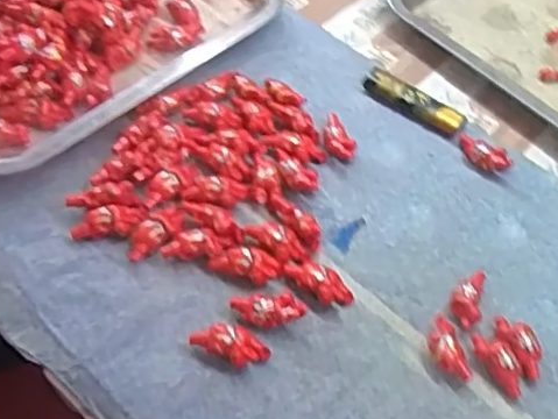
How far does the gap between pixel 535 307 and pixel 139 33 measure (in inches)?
13.56

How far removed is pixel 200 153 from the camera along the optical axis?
0.464 m

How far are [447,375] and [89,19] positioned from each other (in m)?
0.338

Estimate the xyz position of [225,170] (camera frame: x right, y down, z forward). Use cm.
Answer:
(-3.4, -2.6, 45.6)

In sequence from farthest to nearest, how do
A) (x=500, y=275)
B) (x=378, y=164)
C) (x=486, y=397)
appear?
(x=378, y=164)
(x=500, y=275)
(x=486, y=397)

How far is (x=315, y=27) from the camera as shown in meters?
0.543

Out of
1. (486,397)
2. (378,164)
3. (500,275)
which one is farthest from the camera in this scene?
(378,164)

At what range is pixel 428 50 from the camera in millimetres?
524

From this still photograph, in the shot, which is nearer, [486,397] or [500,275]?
[486,397]

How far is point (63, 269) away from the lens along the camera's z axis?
42.7 centimetres

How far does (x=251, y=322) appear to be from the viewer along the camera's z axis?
398 millimetres

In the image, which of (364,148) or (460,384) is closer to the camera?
(460,384)

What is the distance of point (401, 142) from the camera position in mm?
474

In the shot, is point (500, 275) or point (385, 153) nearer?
point (500, 275)

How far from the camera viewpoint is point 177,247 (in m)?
0.422

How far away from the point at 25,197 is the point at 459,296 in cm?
27.4

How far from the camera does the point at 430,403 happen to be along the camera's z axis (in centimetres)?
37.6

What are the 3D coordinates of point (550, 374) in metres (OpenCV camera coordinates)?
(0.153, 0.093, 0.378)

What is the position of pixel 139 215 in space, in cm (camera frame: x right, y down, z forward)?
(-8.3, 0.3, 43.7)

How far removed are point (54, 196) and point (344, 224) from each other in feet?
0.600

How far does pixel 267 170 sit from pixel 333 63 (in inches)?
4.98

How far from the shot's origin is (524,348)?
376mm

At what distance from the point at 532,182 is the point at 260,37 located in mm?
233
